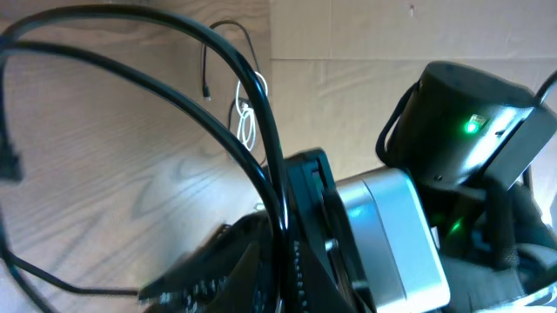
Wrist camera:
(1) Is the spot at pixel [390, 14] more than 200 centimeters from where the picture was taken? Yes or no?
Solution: No
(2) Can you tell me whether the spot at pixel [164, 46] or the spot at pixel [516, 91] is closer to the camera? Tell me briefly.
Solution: The closer one is the spot at pixel [516, 91].
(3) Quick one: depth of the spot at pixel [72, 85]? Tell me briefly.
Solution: Estimated at 28.4 centimeters.
